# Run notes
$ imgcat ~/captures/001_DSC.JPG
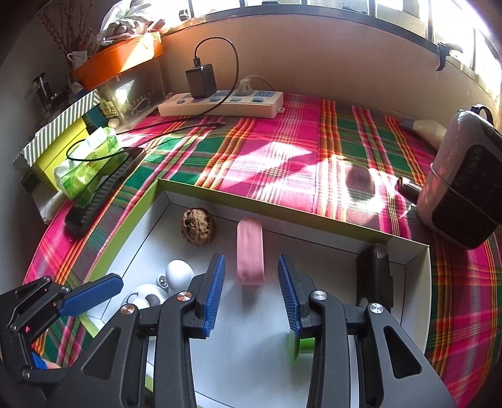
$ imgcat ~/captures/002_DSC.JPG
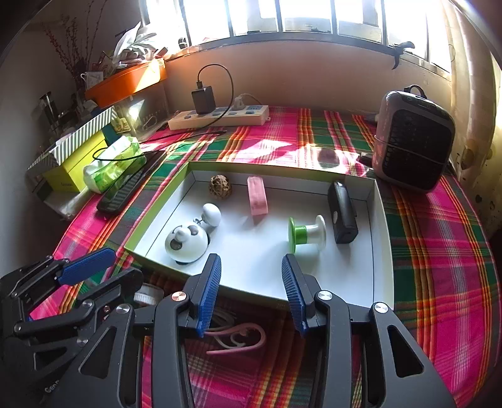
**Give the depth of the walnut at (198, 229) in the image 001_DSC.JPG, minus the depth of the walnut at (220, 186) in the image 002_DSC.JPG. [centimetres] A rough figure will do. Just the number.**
-8

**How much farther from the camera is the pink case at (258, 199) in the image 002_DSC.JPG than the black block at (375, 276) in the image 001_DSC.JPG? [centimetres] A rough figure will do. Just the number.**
10

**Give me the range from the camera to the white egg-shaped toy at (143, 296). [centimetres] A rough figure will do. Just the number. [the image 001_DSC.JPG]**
11

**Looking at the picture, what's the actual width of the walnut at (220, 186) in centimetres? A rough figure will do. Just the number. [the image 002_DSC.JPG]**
3

